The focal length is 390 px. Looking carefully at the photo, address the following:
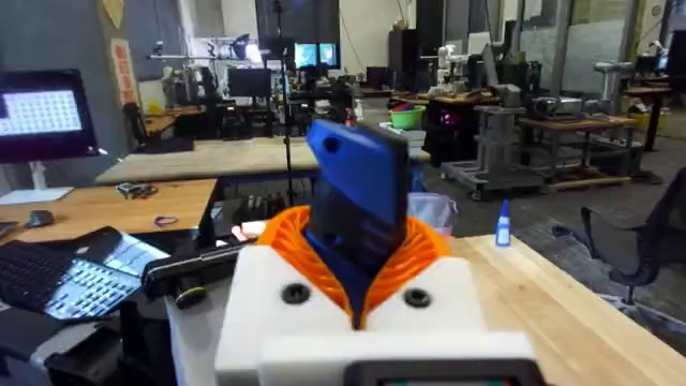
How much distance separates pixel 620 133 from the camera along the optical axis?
13.934ft

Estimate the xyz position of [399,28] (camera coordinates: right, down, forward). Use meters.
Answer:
(0.779, -2.413, 5.939)

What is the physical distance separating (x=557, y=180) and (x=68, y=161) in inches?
154.59

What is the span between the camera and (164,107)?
436.1cm

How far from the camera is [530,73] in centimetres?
426.5

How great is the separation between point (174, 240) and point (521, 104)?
3.32 meters

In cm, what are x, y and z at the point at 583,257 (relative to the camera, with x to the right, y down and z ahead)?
(148.1, 44.2, 246.1)

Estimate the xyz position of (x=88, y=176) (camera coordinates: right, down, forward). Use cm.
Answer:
(-157.9, -6.8, 238.5)

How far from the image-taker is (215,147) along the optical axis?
2.56m

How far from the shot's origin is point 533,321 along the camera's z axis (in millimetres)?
685

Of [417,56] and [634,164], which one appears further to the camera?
[417,56]

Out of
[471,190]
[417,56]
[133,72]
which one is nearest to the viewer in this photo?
[133,72]

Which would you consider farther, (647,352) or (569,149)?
(569,149)

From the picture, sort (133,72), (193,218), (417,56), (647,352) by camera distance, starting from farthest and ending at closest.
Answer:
1. (417,56)
2. (133,72)
3. (193,218)
4. (647,352)

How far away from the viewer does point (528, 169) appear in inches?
151.18

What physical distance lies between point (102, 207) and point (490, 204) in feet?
9.37

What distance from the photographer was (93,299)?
0.71 m

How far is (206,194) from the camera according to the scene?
169.5 cm

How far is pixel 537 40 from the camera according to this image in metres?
5.23

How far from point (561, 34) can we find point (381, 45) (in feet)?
8.17

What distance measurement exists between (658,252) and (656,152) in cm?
428.7

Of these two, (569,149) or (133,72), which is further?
(569,149)

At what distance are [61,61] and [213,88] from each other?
177.8cm
